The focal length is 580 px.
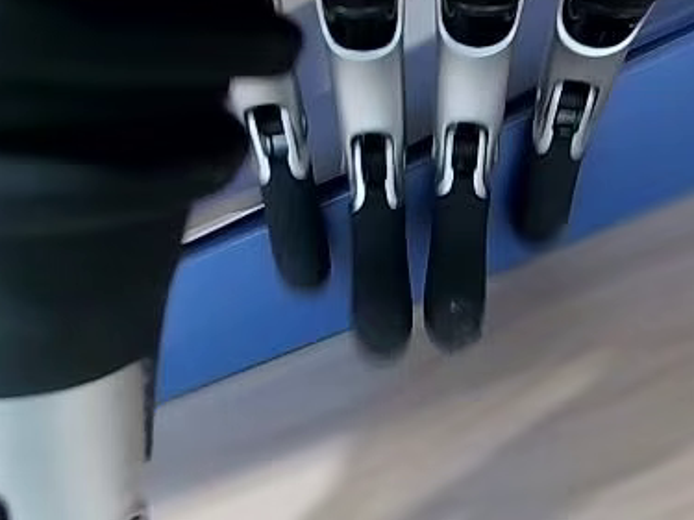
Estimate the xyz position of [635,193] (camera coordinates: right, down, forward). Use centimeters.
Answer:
(8.1, -1.9, 16.4)

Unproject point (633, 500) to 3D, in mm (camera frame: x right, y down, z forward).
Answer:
(59, 49, 117)

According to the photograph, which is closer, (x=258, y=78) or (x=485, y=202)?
(x=258, y=78)

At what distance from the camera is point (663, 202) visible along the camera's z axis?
165 mm

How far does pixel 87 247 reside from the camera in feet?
0.195

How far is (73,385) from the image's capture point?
69 mm

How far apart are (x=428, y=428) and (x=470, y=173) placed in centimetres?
6.6

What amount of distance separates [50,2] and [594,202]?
151 millimetres

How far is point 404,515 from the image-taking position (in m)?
0.137

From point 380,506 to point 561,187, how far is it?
9.0 cm

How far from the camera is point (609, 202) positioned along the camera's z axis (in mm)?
165

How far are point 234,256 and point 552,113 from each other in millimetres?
93

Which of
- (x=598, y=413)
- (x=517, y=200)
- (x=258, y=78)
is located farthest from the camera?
(x=517, y=200)

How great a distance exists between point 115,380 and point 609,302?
0.125 metres

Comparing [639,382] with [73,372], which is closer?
[73,372]

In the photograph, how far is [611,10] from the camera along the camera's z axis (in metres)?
0.099

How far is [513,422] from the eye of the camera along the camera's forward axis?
140mm

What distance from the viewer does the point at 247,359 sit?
190 mm

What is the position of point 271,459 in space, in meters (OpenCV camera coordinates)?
(-0.022, 0.056, 0.164)

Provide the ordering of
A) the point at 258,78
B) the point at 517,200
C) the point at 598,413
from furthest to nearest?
the point at 517,200 → the point at 598,413 → the point at 258,78

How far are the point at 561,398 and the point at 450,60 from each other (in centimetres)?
8.3

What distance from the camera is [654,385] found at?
0.132 metres

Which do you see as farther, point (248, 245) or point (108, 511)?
point (248, 245)
